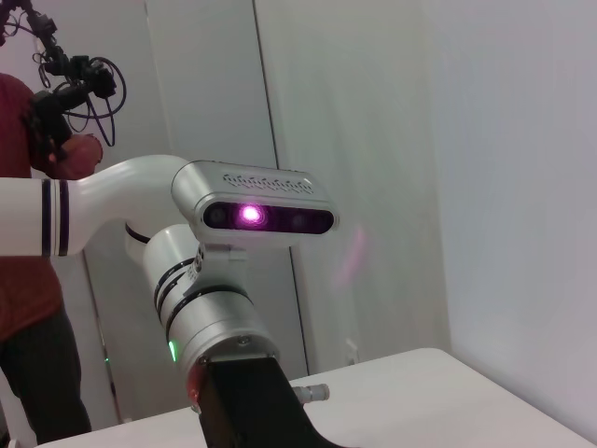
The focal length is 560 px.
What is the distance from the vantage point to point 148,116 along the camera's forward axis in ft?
5.595

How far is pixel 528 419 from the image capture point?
2.125 ft

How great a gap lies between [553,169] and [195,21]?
1355 mm

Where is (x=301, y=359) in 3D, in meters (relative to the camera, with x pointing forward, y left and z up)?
(1.886, 0.010, -0.448)

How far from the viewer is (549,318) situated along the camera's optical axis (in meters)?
0.634

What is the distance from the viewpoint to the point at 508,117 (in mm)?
638

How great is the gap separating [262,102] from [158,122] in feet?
1.053

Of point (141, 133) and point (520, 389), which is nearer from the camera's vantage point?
point (520, 389)

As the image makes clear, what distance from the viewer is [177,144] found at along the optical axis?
1711 mm

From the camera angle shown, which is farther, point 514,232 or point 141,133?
point 141,133

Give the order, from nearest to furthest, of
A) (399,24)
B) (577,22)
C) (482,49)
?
1. (577,22)
2. (482,49)
3. (399,24)

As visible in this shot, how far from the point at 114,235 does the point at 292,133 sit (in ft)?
2.204

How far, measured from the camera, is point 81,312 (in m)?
1.852

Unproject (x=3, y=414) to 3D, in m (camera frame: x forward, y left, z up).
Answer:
(1.700, 0.900, -0.566)

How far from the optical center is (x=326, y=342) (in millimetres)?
1733

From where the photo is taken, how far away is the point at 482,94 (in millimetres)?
674

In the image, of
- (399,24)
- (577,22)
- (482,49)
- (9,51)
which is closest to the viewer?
(577,22)

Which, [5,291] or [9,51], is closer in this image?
[5,291]

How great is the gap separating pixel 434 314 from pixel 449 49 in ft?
1.950

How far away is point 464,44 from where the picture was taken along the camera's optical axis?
0.692 metres

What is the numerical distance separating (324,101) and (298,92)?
0.144 m

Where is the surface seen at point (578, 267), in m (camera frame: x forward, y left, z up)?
(0.580, -0.279, -0.043)

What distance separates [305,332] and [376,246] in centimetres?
65.8
